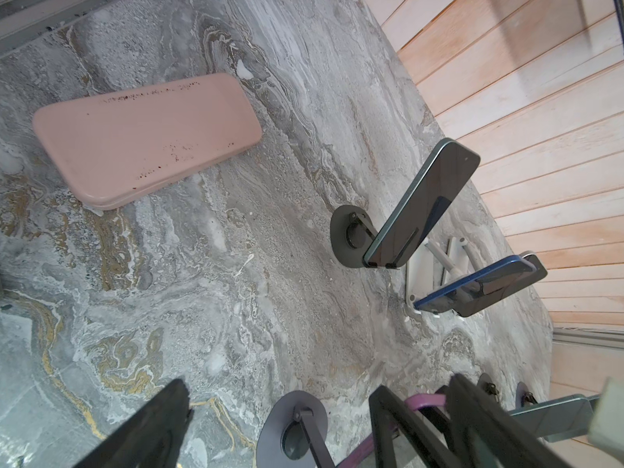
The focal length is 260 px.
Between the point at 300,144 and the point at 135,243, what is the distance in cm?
20.8

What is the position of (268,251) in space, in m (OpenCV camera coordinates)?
(-0.048, 0.019, 0.291)

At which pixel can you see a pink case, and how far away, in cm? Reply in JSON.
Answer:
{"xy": [144, 138], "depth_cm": 21.3}

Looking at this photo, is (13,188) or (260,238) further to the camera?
(260,238)

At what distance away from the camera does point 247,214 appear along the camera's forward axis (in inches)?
11.16

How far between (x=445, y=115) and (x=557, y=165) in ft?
0.745

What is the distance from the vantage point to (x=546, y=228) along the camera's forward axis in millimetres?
593

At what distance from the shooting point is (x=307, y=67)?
14.32 inches

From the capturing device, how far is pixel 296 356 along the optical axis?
290 millimetres

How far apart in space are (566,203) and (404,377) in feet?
1.624

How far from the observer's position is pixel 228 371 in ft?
0.819

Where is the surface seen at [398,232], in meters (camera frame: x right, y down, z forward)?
(0.096, -0.001, 0.287)

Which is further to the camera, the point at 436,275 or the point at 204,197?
the point at 436,275

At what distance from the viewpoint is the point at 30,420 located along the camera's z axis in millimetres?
176

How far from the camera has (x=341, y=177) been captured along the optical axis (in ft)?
1.210

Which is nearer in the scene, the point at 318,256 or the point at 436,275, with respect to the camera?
the point at 318,256

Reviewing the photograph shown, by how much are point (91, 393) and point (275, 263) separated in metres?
0.177

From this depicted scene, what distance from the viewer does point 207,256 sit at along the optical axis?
254 mm
